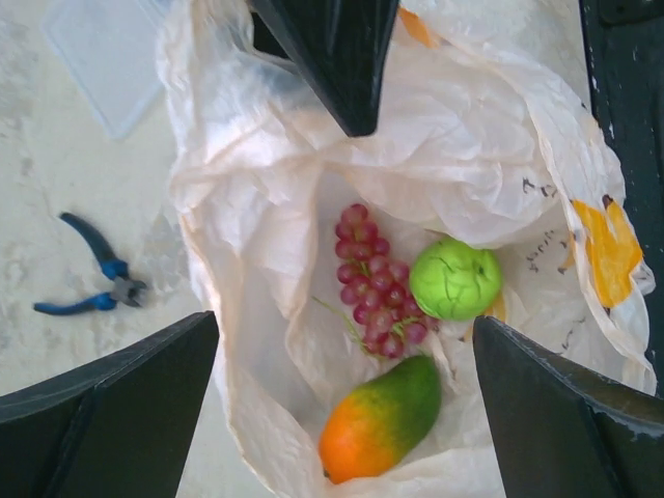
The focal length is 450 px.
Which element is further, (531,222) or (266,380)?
(266,380)

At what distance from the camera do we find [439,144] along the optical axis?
0.781ft

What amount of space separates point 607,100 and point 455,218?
20.5 cm

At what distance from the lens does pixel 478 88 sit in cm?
23.0

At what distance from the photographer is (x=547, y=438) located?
0.086m

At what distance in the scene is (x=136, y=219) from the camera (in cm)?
50.9

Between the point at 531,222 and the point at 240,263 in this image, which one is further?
the point at 240,263

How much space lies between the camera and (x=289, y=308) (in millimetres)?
313

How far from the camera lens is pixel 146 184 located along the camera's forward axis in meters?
0.509

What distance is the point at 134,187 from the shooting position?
51.4cm

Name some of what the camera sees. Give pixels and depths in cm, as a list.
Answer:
- mango (382,418): 31.7 cm

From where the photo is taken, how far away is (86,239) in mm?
510

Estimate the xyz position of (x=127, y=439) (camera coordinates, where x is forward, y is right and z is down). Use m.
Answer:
(0.095, -0.043, 0.040)

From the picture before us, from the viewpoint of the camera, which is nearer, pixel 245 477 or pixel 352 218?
pixel 352 218

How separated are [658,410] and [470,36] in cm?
20.0

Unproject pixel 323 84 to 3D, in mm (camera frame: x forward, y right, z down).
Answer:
(164, -3, -60)

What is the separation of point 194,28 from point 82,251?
417 millimetres

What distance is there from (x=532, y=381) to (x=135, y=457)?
8.8 cm
